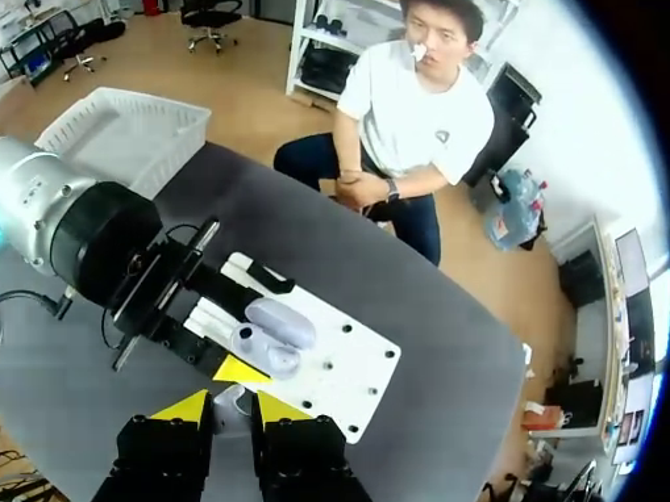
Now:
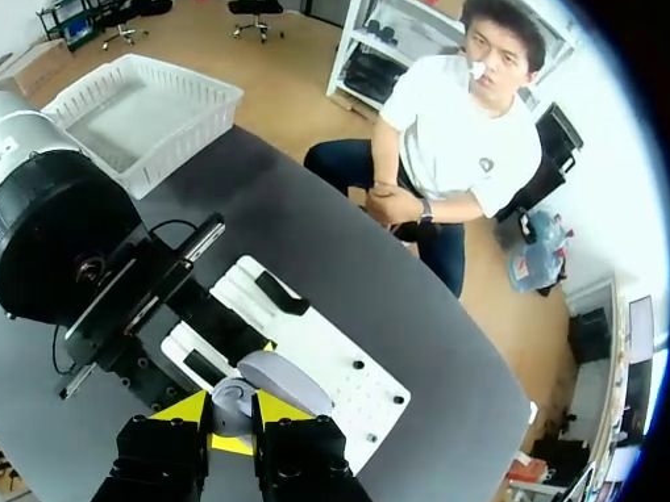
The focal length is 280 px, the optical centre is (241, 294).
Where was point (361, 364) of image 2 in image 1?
[349, 328]
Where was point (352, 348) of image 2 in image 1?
[339, 315]
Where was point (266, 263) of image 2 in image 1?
[253, 255]
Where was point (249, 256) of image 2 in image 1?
[238, 253]
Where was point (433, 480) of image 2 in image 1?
[440, 426]
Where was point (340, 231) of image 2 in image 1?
[312, 219]
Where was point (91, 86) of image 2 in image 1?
[70, 121]
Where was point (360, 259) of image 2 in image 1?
[333, 240]
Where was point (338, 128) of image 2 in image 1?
[302, 125]
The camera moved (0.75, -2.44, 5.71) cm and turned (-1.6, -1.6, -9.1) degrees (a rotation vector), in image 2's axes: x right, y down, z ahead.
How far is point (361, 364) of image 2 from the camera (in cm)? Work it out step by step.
In image 1: (349, 328)
Lens distortion: too large to triangulate
Estimated depth ≈ 31.3 cm
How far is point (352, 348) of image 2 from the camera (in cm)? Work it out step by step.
In image 1: (339, 315)
Lens distortion: too large to triangulate
Estimated depth ≈ 32.4 cm
